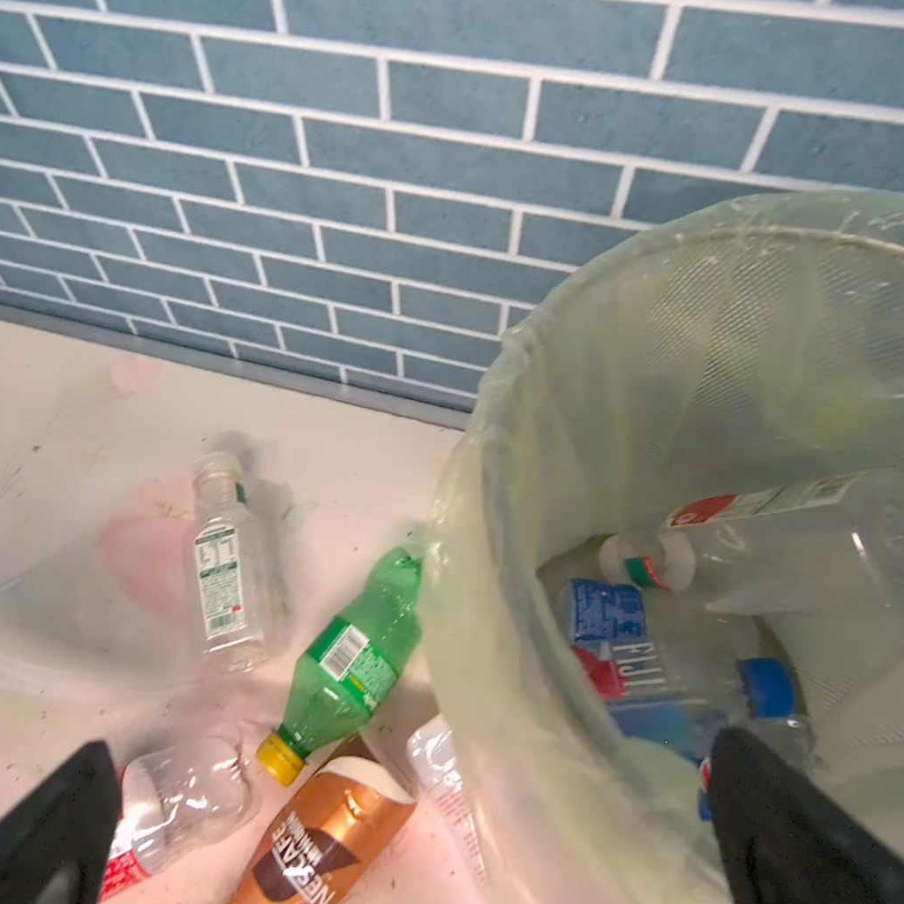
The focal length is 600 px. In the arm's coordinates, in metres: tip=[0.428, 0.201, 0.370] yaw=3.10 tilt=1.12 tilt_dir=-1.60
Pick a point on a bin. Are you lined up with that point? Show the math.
Bin: pixel (801, 335)
Where the gripper would land if lowered vertically: (417, 876)
Gap right in the image ≈ 0.202 m
Gap up in the image ≈ 0.199 m
Image right, in the arm's axes = (cos(yaw), sin(yaw)) = (cos(3.10), sin(3.10)) = (-0.999, 0.042)
Image up, in the arm's axes = (-sin(yaw), cos(yaw)) = (-0.042, -0.999)
Move = gap right × image right + gap up × image up = 0.202 × (-0.999, 0.042) + 0.199 × (-0.042, -0.999) = (-0.210, -0.190) m
New position = tip + move = (0.428, 0.201) + (-0.210, -0.190) = (0.218, 0.011) m
Distance to move = √((-0.210)² + (-0.190)²) = 0.283 m
Lined up (within 0.02 m)? 0.283 ≥ 0.02, so no
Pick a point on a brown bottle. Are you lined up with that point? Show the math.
Brown bottle: pixel (348, 809)
Where the gripper would land if lowered vertically: (417, 876)
Gap right in the image ≈ -0.039 m
Gap up in the image ≈ 0.027 m
Image right, in the arm's axes = (cos(yaw), sin(yaw)) = (cos(3.10), sin(3.10)) = (-0.999, 0.042)
Image up, in the arm's axes = (-sin(yaw), cos(yaw)) = (-0.042, -0.999)
Move = gap right × image right + gap up × image up = -0.039 × (-0.999, 0.042) + 0.027 × (-0.042, -0.999) = (0.038, -0.029) m
New position = tip + move = (0.428, 0.201) + (0.038, -0.029) = (0.466, 0.172) m
Distance to move = √(0.038² + (-0.029)²) = 0.048 m
Lined up (within 0.02 m)? 0.048 ≥ 0.02, so no
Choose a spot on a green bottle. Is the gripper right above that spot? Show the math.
Green bottle: pixel (353, 662)
Where the gripper would land if lowered vertically: (417, 876)
Gap right in the image ≈ -0.039 m
Gap up in the image ≈ 0.105 m
Image right, in the arm's axes = (cos(yaw), sin(yaw)) = (cos(3.10), sin(3.10)) = (-0.999, 0.042)
Image up, in the arm's axes = (-sin(yaw), cos(yaw)) = (-0.042, -0.999)
Move = gap right × image right + gap up × image up = -0.039 × (-0.999, 0.042) + 0.105 × (-0.042, -0.999) = (0.035, -0.107) m
New position = tip + move = (0.428, 0.201) + (0.035, -0.107) = (0.463, 0.094) m
Distance to move = √(0.035² + (-0.107)²) = 0.113 m
Lined up (within 0.02 m)? 0.113 ≥ 0.02, so no
